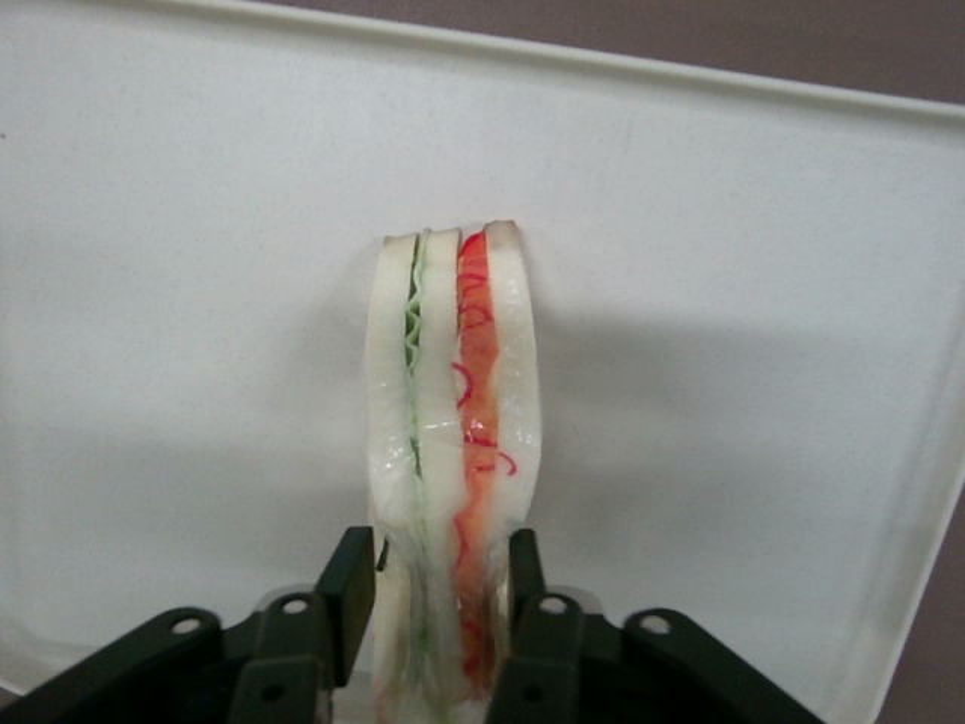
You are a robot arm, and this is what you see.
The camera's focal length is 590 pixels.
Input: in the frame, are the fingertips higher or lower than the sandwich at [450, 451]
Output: Lower.
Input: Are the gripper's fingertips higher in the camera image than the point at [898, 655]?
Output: Yes.
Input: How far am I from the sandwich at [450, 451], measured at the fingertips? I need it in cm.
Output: Approximately 3.1 centimeters.
